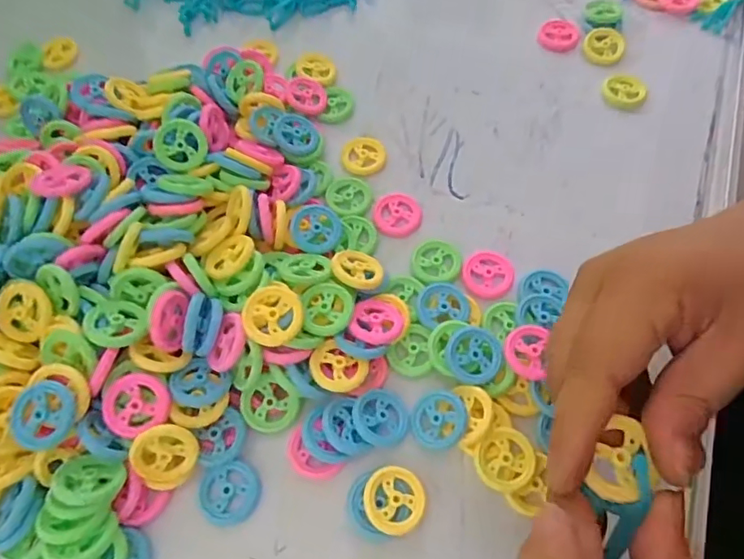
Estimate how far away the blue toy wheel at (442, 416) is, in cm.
27.1
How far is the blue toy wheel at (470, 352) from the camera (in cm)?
27.9
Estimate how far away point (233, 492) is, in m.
0.257
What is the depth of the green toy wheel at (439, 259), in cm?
31.7
